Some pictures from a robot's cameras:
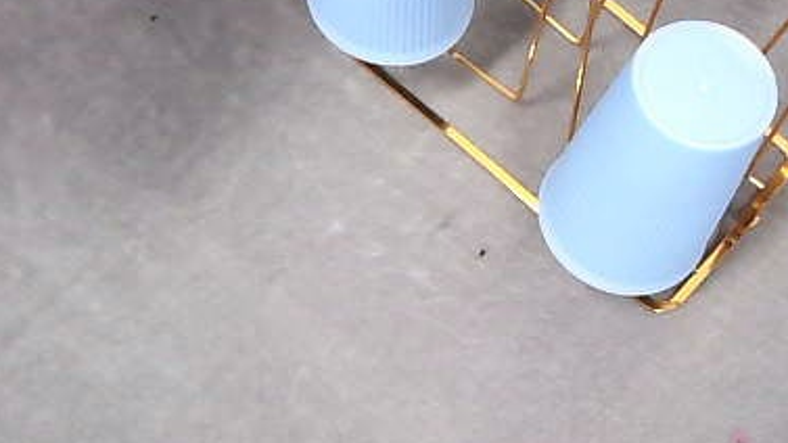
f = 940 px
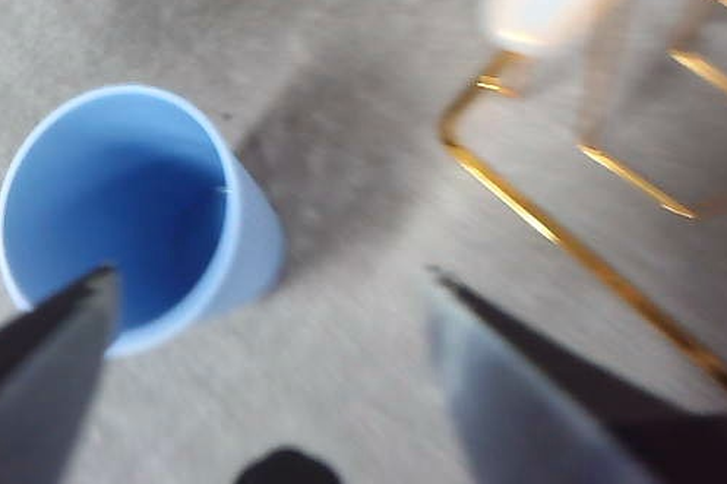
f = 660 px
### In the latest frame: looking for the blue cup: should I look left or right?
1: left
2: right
1: left

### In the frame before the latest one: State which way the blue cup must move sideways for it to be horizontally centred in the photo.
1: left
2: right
1: left

